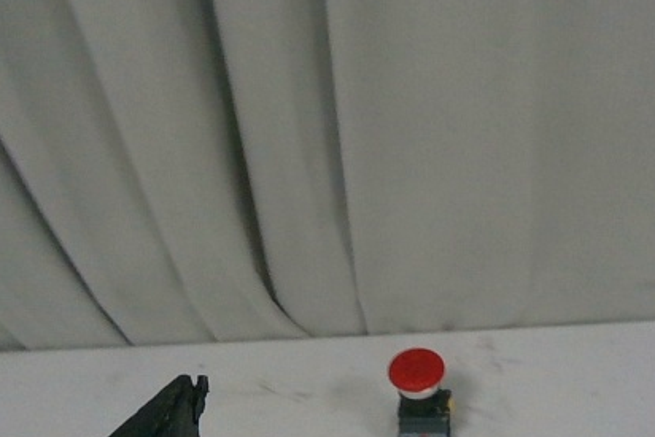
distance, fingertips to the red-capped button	325 millimetres
